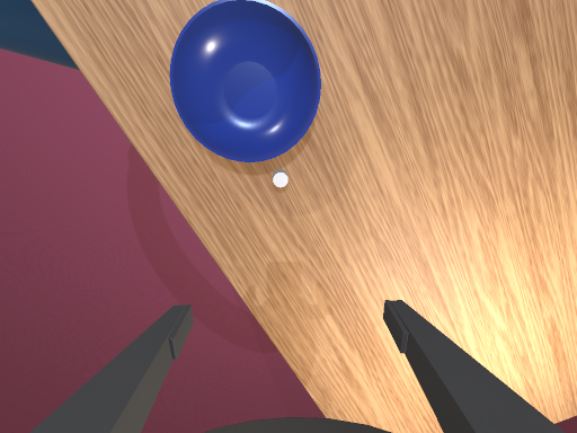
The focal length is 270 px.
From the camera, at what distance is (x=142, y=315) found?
3.895 ft

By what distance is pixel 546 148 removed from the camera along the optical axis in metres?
0.37

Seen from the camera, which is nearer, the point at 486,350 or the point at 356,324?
the point at 356,324

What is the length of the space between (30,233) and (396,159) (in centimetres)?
132.9

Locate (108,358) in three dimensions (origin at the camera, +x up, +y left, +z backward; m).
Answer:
(-0.649, 0.825, -1.253)

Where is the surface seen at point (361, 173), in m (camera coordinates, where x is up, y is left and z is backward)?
(0.059, -0.098, -0.369)

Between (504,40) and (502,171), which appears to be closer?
(504,40)

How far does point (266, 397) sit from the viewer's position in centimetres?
137.6

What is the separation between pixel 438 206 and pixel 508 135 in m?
0.12

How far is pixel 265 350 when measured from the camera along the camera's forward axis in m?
1.28

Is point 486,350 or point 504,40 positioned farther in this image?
point 486,350

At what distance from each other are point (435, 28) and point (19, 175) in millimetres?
1311

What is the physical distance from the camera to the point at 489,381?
71 millimetres

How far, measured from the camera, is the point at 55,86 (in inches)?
35.06

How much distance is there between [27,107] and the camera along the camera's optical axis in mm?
907

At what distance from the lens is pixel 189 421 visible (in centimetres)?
140.6

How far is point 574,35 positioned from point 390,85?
0.734 ft
